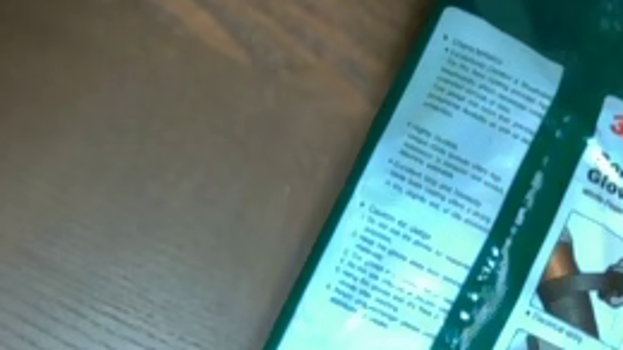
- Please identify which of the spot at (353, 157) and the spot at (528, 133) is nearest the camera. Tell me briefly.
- Closer: the spot at (528, 133)
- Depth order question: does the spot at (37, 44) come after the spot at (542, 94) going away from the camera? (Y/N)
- Y
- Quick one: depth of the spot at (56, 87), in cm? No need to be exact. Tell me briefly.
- It's roughly 33 centimetres from the lens.
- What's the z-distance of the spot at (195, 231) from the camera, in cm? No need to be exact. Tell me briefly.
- It's roughly 32 centimetres from the lens.
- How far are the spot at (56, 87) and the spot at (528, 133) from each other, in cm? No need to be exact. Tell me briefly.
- Just about 19 centimetres.
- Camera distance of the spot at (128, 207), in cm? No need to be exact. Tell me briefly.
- Depth: 33 centimetres.
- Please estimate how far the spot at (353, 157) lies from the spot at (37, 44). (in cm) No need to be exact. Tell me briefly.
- Roughly 13 centimetres in a straight line.
